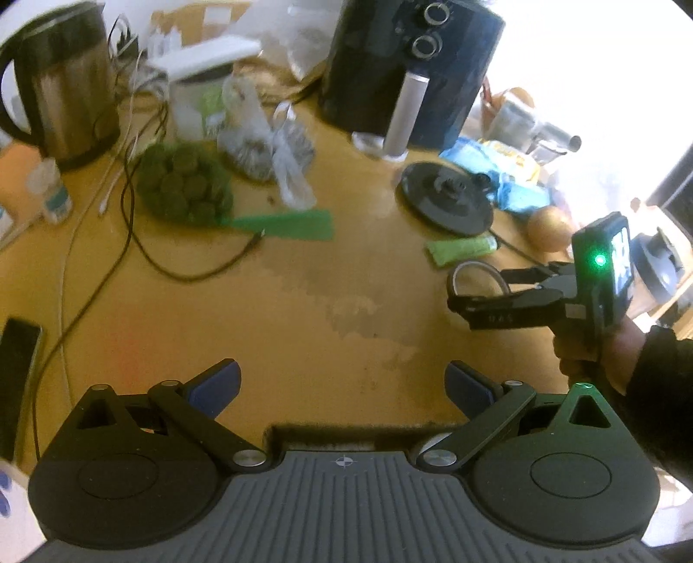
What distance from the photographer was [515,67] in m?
0.502

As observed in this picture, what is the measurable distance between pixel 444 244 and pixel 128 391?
0.356 meters

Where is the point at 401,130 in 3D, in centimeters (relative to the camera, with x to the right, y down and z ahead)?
(7.1, -20.5, 36.8)

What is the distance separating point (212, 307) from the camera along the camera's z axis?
277mm

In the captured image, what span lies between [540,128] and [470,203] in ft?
0.657

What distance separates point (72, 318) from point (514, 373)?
1.492ft

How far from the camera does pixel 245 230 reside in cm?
32.3

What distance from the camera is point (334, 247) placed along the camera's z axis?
338 millimetres

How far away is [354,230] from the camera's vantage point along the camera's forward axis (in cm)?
35.6

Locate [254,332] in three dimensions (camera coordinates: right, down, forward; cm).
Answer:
(-7.9, 3.5, 27.4)

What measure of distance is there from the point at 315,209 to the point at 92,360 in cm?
28.3

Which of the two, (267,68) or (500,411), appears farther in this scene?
(267,68)

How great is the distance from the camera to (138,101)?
41.5 cm

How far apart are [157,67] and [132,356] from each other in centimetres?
30.5

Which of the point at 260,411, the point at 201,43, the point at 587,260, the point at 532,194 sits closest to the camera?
the point at 587,260

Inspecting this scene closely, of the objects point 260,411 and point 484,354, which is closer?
point 260,411

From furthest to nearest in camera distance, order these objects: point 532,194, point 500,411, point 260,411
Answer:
point 532,194 → point 260,411 → point 500,411

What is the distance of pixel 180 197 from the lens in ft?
0.940

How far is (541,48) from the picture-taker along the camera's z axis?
1.428 ft

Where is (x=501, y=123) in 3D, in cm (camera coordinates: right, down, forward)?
(26.7, -28.9, 44.9)

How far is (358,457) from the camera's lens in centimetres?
6.3

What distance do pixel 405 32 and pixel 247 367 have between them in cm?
41.4

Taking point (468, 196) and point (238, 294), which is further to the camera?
point (468, 196)
